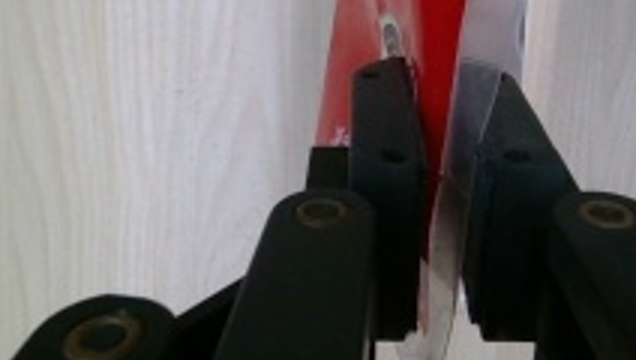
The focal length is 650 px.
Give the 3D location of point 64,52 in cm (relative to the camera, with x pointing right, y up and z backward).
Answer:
(-13.1, 6.7, -34.8)

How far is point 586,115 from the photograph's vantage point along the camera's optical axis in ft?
0.955

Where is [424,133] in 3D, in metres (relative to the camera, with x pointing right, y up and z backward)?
(0.016, 0.007, -0.098)

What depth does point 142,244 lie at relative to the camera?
1.185 ft

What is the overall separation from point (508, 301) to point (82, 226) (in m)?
0.321

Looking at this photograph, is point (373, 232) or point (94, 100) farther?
point (94, 100)

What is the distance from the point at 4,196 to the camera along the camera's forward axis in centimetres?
37.5

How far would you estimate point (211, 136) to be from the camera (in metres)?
0.339

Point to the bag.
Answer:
(409, 13)

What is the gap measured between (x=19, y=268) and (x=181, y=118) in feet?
0.428

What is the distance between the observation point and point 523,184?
8.0 centimetres

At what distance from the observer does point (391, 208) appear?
0.085 metres

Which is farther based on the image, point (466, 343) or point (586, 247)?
point (466, 343)

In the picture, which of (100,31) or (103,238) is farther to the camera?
(103,238)

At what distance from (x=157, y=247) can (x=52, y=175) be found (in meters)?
0.069

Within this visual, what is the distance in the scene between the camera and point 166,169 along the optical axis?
0.349 metres

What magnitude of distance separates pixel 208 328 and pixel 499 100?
0.182 feet

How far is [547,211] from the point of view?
0.080 metres
